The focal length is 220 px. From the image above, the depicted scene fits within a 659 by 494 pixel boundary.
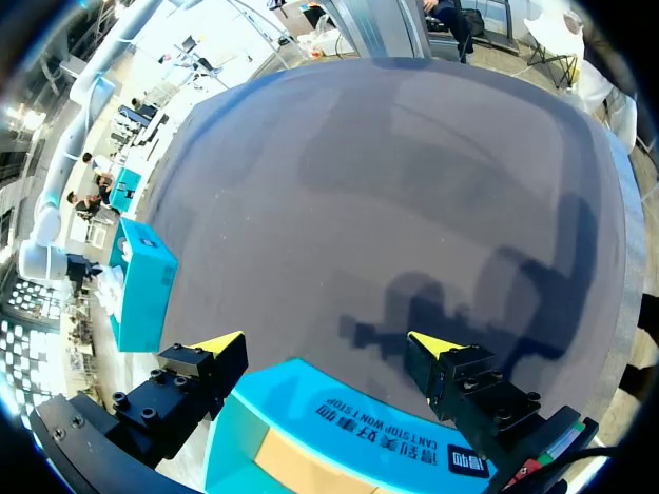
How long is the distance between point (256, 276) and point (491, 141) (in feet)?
1.45

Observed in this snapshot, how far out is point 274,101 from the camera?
48.0 centimetres

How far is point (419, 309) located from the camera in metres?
0.25

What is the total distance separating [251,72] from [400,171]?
3182 mm

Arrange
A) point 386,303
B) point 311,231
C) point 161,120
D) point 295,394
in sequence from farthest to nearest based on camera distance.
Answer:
point 161,120
point 311,231
point 386,303
point 295,394

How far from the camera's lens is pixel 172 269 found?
0.46 m

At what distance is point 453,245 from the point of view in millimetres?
247

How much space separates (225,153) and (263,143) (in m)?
0.14

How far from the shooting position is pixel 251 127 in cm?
48.5

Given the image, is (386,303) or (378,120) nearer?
(386,303)

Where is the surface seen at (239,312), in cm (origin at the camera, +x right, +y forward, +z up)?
(-15.6, 35.6, -11.4)

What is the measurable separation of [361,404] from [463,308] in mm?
167

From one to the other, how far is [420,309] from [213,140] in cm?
69.4

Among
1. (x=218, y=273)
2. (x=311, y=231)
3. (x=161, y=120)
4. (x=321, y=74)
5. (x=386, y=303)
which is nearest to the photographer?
(x=386, y=303)

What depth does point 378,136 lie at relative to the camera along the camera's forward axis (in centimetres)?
32.9

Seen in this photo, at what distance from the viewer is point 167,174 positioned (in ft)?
2.26

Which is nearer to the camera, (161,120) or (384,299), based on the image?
(384,299)

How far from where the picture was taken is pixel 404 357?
0.24 meters

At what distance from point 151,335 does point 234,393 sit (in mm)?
496

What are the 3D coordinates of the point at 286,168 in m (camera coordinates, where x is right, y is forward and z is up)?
(-0.080, 0.391, 0.147)

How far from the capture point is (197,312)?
0.41m

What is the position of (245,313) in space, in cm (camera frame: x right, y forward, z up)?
(-14.4, 35.0, -11.3)

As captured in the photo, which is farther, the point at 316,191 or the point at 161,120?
the point at 161,120
